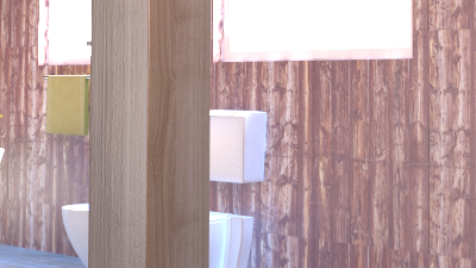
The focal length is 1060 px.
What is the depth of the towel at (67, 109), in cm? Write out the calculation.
Edge pixels: (67, 75), (67, 134)
True span ~ 35.9 cm
Span in the image = 134 - 75 = 59 px
Distance from the camera = focal length * true span / span in the image = 1060 * 35.9 / 59 = 645.0 cm
